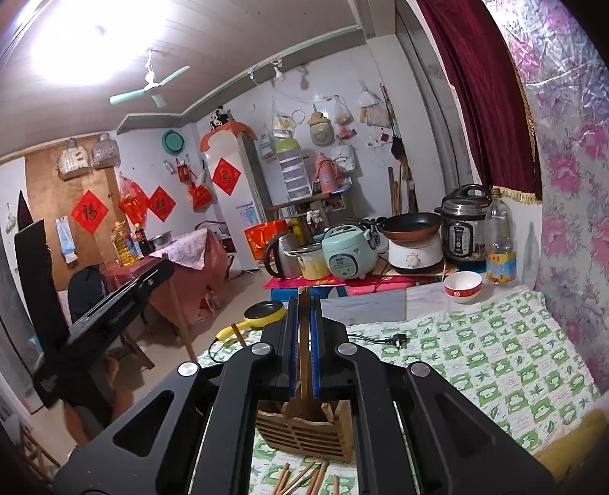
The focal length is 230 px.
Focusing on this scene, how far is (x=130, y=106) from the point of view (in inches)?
61.08

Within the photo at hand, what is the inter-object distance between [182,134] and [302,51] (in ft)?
6.600

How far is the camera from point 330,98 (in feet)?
6.927

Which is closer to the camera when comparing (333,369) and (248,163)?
(333,369)

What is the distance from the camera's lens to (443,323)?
484 mm

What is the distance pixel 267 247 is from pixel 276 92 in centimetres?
210.0

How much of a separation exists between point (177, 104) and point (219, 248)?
1790mm

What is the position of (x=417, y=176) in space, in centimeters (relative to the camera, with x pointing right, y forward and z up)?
(104.6, 194.2, 62.9)

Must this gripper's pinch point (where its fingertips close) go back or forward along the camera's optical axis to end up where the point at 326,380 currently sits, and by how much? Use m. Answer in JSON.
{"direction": "back", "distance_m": 0.063}

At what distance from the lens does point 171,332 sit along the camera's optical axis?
1831mm

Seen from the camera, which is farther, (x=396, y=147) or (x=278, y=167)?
(x=278, y=167)

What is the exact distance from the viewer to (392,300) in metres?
0.709

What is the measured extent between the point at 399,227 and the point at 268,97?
2.320 metres

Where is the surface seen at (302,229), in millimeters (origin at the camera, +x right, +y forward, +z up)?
(-28, 2229, 139)

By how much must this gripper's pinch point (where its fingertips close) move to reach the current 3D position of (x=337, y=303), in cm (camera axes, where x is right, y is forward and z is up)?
(11.5, 68.7, -17.8)

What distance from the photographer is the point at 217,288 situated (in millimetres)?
2102

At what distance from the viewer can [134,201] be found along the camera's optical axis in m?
2.043

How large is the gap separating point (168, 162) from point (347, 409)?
10.507 ft

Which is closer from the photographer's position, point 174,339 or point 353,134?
point 174,339

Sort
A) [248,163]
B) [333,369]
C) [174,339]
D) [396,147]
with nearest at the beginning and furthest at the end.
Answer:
[333,369] < [174,339] < [396,147] < [248,163]

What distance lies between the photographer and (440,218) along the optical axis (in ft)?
2.544

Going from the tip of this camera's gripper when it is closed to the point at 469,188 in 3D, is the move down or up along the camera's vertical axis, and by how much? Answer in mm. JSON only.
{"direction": "up", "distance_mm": 247}

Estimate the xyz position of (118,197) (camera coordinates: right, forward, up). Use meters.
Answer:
(-2.010, 1.895, 0.493)

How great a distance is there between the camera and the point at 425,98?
1.636 metres

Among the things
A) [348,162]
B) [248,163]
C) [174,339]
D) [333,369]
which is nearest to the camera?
[333,369]

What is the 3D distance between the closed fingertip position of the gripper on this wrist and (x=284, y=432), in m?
0.263

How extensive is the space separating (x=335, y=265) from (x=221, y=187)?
2.121 meters
